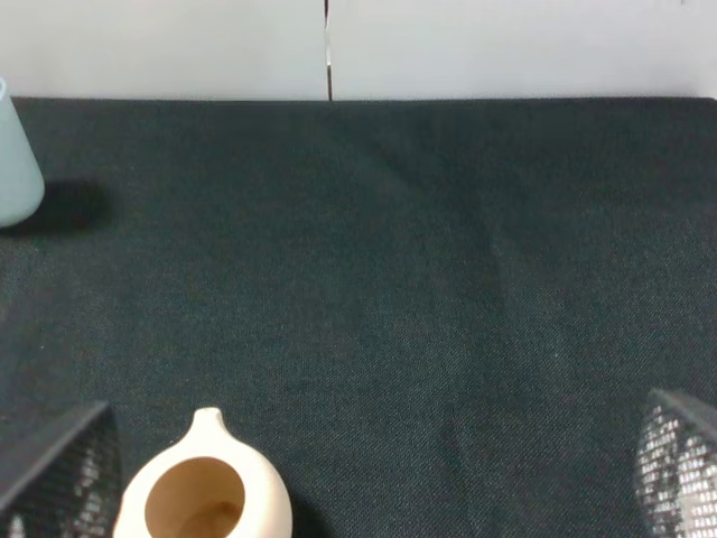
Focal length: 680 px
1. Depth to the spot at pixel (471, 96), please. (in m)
0.653 metres
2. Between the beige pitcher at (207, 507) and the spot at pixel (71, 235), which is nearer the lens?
the beige pitcher at (207, 507)
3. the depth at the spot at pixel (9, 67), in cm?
63.0 centimetres
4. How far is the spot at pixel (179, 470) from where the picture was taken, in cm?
33.9 centimetres
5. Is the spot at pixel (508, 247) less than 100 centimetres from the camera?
yes
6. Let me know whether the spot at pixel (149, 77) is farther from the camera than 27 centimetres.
yes
